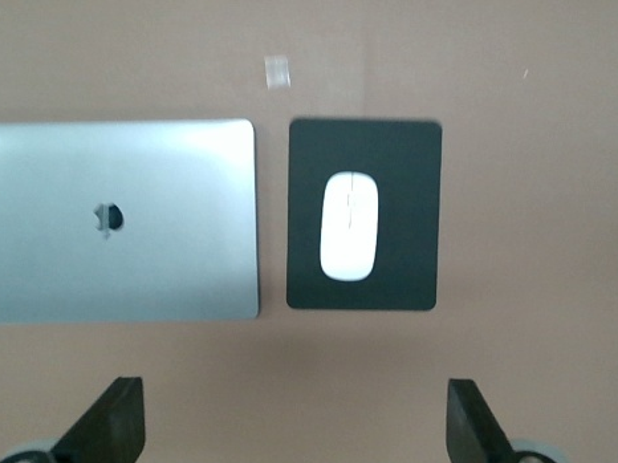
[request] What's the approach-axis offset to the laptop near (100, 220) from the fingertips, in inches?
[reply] approx. 15.0 in
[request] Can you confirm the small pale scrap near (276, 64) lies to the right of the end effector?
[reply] no
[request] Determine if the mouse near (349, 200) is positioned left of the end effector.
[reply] no
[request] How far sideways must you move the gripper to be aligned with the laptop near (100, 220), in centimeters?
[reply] left 23.3 cm
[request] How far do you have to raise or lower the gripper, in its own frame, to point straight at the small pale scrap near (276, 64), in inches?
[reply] up 6.6 in
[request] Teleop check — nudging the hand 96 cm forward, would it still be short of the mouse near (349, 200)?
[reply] no
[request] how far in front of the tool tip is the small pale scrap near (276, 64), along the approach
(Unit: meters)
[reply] approx. 0.393 m
